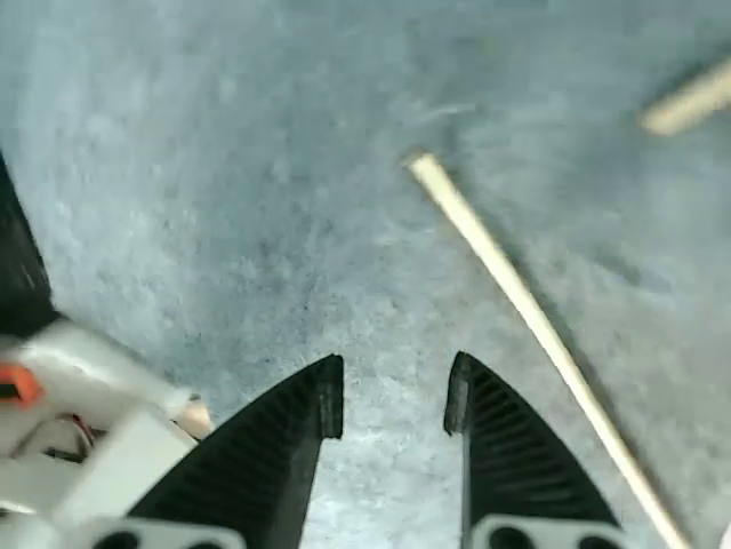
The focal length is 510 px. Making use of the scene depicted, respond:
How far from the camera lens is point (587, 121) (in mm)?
136

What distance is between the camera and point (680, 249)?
0.488 feet

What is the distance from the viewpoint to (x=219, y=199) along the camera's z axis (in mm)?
166

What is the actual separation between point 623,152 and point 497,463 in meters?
0.09

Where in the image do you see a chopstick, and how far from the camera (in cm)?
(513, 294), 16.3 cm

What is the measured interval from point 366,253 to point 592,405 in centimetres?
9.5

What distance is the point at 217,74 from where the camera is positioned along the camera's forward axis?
146 mm

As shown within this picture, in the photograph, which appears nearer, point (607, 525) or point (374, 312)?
point (607, 525)

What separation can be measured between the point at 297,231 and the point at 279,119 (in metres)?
0.04

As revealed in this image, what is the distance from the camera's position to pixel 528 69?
132 mm

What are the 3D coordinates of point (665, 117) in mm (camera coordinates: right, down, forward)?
(73, -40, 132)

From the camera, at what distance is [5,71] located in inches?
6.16

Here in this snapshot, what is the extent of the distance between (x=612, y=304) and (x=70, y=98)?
0.585 feet

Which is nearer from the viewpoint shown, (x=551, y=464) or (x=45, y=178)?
(x=551, y=464)

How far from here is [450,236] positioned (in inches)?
6.25

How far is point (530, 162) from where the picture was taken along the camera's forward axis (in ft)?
0.47

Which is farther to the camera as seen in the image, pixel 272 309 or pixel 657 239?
pixel 272 309

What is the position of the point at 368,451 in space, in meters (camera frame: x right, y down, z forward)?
(-0.004, 0.073, 0.214)
